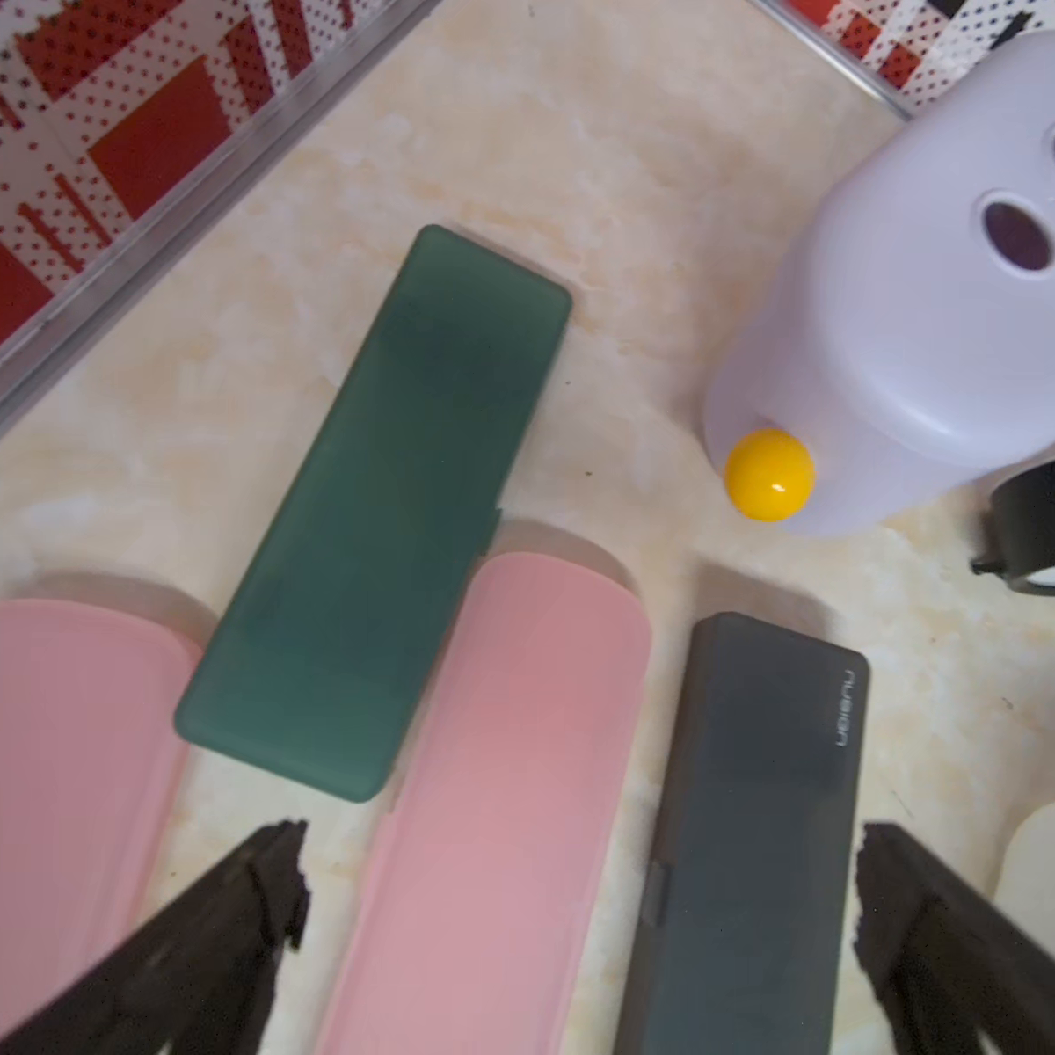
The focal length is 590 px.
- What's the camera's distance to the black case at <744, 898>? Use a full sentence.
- The distance from the camera to the black case at <744, 898> is 0.21 metres.
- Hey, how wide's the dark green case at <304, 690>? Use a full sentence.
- The width of the dark green case at <304, 690> is 0.07 metres.
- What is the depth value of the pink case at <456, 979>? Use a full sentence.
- The z-distance from the camera to the pink case at <456, 979> is 0.21 metres.
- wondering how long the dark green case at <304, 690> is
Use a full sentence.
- The true length of the dark green case at <304, 690>, not its pixel size, is 0.19 metres.
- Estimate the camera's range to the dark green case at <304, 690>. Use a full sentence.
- The distance between the lens and the dark green case at <304, 690> is 0.19 metres.
